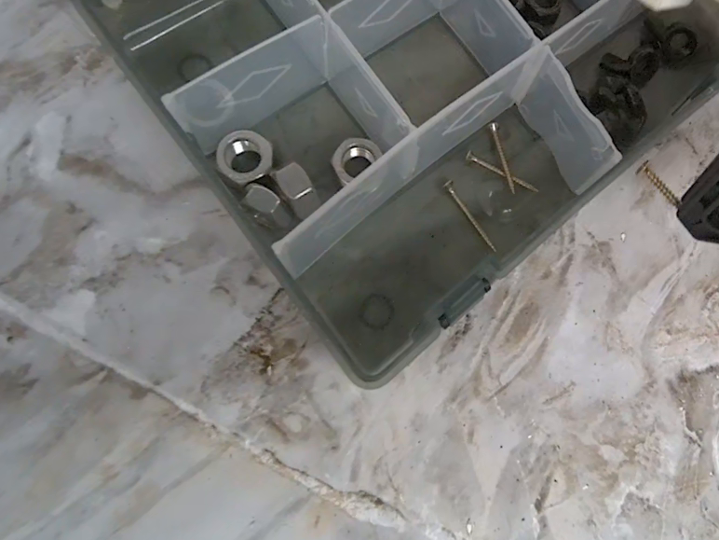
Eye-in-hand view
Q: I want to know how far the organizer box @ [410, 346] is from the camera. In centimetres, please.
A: Roughly 26.8 centimetres from the viewpoint.
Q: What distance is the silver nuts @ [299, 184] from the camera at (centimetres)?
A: About 29.1 centimetres from the camera.
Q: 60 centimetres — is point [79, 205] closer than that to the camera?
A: yes
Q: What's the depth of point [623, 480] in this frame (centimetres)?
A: About 28.3 centimetres from the camera.
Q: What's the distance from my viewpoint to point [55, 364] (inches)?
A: The depth is 11.8 inches.
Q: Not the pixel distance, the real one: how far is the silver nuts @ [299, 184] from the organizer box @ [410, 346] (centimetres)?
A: Straight line: 8.4 centimetres.
